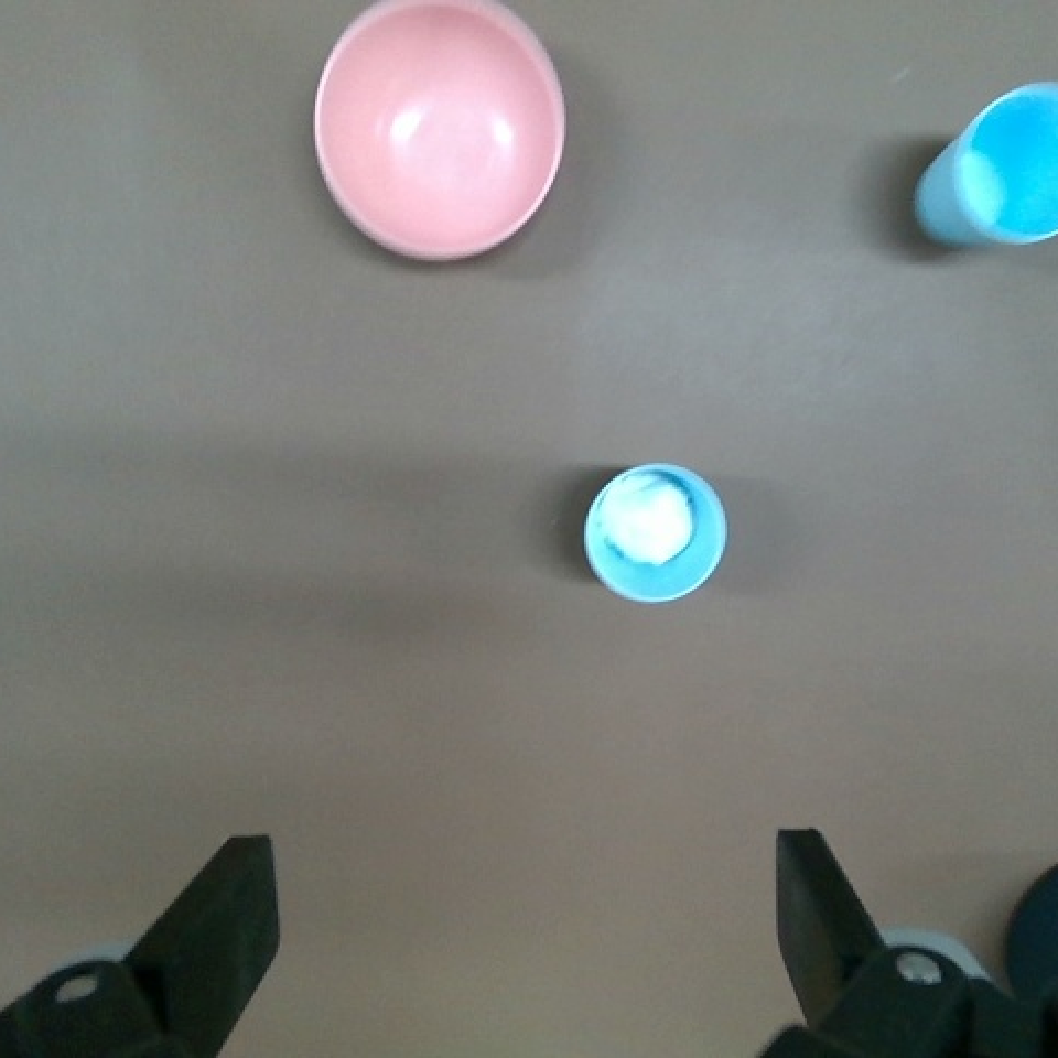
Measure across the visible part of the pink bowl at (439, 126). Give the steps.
Real size ~ 13.7 cm
Edges: (314, 131), (565, 131)
Apparent size = 565 - 314 = 251 px
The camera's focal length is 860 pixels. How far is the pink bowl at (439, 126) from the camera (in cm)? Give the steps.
Depth = focal length * real size / apparent size = 860 * 13.7 / 251 = 46.9 cm
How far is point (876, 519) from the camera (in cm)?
55.4
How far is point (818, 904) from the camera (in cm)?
12.1
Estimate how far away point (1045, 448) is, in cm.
54.7
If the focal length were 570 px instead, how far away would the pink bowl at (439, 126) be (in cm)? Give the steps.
Depth = focal length * real size / apparent size = 570 * 13.7 / 251 = 31.1 cm
